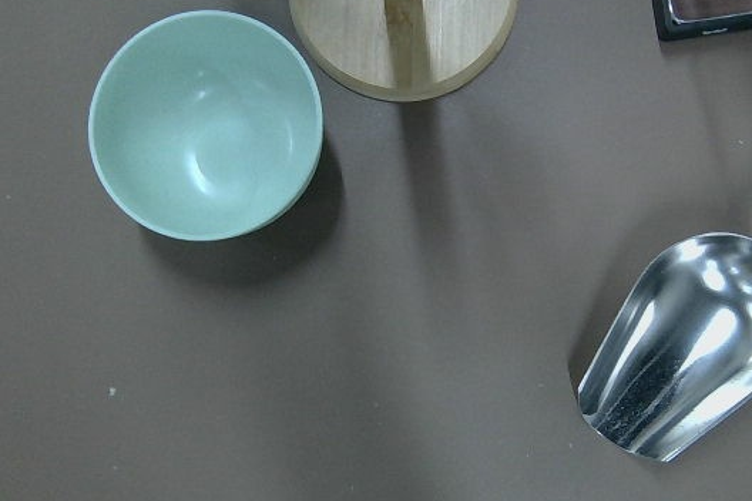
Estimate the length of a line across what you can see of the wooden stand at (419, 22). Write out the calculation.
True span ≈ 14.0 cm
Edges: (295, 22), (512, 22)
Apparent span = 512 − 295 = 217 px
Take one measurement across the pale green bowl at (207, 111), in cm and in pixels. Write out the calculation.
True span ≈ 13.4 cm
Edges: (89, 125), (322, 125)
Apparent span = 322 − 89 = 233 px
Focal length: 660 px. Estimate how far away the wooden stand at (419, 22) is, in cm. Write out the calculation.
Depth = focal length × true span ÷ apparent span = 660 × 14.0 ÷ 217 = 42.6 cm
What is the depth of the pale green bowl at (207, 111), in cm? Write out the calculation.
Depth = focal length × true span ÷ apparent span = 660 × 13.4 ÷ 233 = 38.0 cm
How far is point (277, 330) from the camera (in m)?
0.425
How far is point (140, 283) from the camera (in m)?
0.428
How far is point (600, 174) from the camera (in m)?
0.427
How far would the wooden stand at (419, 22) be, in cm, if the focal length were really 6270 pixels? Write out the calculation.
Depth = focal length × true span ÷ apparent span = 6270 × 14.0 ÷ 217 = 404.5 cm
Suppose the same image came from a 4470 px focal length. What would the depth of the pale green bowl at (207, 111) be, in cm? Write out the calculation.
Depth = focal length × true span ÷ apparent span = 4470 × 13.4 ÷ 233 = 257.1 cm
